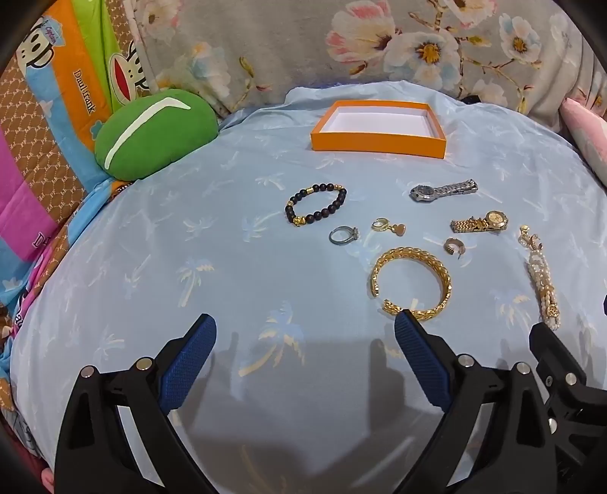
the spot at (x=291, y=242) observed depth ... 7.9 in
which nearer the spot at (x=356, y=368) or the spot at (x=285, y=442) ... The spot at (x=285, y=442)
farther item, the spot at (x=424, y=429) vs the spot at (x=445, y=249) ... The spot at (x=445, y=249)
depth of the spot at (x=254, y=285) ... 6.8 in
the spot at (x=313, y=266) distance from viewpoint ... 7.0 in
